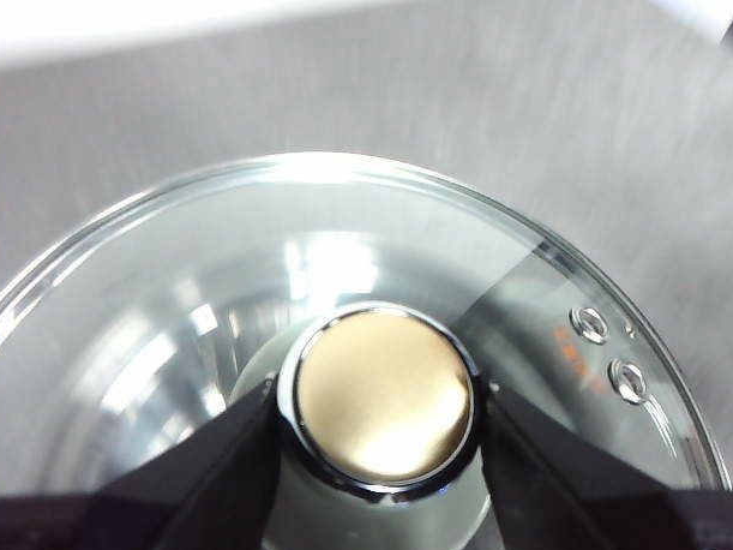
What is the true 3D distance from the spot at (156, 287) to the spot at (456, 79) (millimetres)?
Best guess: 574 millimetres.

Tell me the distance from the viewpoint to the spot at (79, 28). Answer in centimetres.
That's 54.8 centimetres.

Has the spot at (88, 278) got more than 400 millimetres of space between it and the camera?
no

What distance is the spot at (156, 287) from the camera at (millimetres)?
188 millimetres.

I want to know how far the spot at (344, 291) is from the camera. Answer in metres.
Close to 0.204 metres.

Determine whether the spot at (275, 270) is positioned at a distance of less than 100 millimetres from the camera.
no

